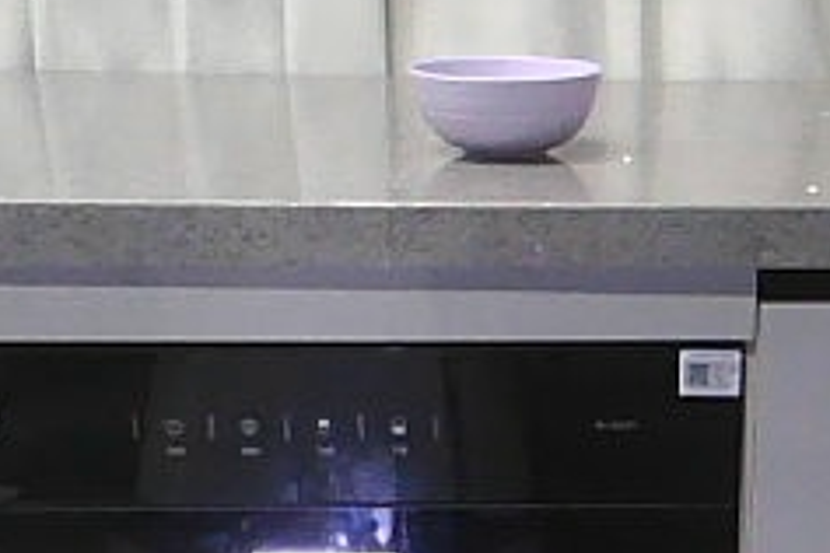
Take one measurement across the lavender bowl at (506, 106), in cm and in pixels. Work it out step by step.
True size ~ 11.2 cm
Opposite edges: (422, 106), (590, 106)
Size in pixels = 590 - 422 = 168 px
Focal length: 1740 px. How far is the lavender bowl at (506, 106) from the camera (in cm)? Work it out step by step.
Distance = focal length * true size / size in pixels = 1740 * 11.2 / 168 = 116.0 cm
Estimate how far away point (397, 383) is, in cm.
110.3
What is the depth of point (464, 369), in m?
1.101
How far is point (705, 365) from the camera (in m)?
1.107
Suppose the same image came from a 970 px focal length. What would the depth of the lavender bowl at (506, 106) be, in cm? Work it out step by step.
Distance = focal length * true size / size in pixels = 970 * 11.2 / 168 = 64.7 cm
